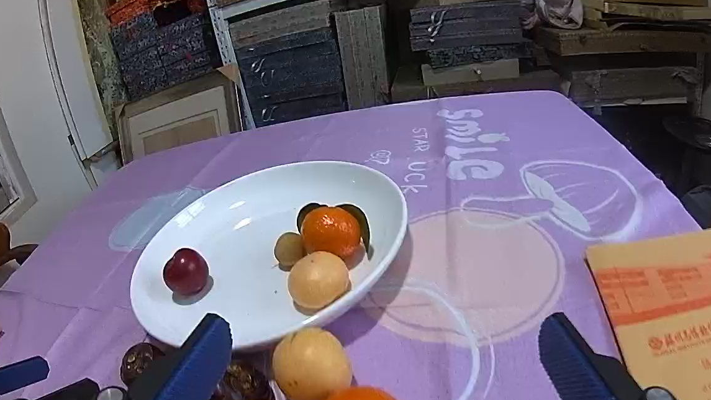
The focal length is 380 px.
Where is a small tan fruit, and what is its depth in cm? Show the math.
Location: (319, 278)
Endpoints: (291, 296), (344, 262)
Size in pixels = √((344 − 291)² + (296 − 262)²) = 63 px
Real size ≈ 4.5 cm
Distance from the camera = focal length × real size / size in pixels = 380 × 4.5 / 63 = 27.1 cm
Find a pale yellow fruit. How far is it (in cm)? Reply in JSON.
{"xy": [312, 368], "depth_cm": 18.9}
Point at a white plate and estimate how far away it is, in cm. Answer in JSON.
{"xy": [236, 225], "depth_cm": 38.9}
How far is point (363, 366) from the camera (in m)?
0.23
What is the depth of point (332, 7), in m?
1.25
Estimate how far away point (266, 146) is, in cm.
62.1
